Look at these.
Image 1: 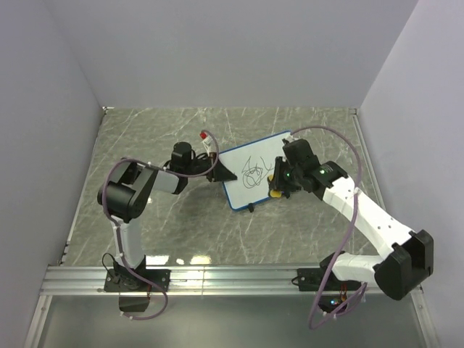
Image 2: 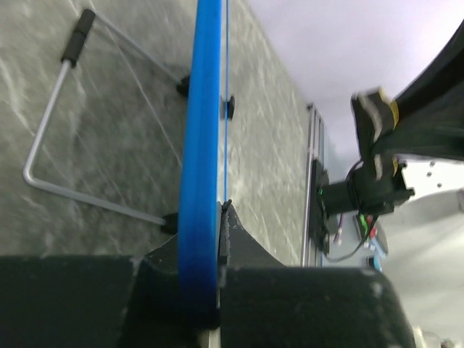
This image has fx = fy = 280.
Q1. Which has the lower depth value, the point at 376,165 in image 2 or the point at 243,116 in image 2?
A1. point at 376,165 in image 2

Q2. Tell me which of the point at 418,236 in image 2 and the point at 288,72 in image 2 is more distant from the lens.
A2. point at 418,236 in image 2

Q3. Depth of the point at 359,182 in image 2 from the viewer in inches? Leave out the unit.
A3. 18.9

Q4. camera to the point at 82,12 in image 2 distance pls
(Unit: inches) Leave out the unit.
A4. 8.8

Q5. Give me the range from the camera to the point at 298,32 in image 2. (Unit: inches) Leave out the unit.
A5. 24.2

